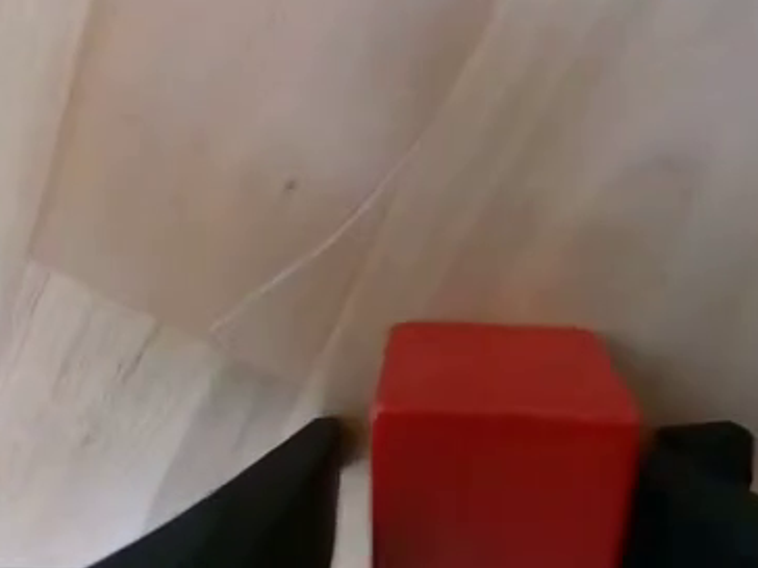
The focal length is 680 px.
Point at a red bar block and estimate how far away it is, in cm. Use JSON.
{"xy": [504, 415], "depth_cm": 7.4}
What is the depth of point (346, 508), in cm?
10.9
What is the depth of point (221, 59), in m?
0.088
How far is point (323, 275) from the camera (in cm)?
9.7
